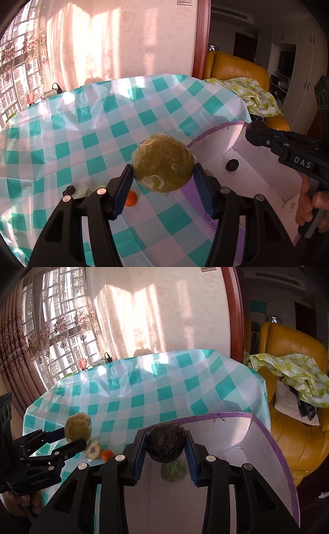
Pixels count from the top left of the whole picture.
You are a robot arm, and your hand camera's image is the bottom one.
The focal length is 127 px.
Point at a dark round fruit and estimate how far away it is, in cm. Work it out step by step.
Position in the image: (165, 442)
Endpoints: (158, 462), (173, 421)
Size in pixels = sqrt((173 - 158)^2 + (462 - 421)^2) = 44 px
True size: about 3.9 cm
Depth = focal length * true size / size in pixels = 127 * 3.9 / 44 = 11.3 cm
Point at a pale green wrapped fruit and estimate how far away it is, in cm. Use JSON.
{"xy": [173, 469], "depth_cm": 23.6}
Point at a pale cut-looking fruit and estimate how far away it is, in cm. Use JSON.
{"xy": [93, 449], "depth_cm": 30.2}
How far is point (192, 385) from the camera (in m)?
0.449
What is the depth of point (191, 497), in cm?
20.6
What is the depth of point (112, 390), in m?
0.543
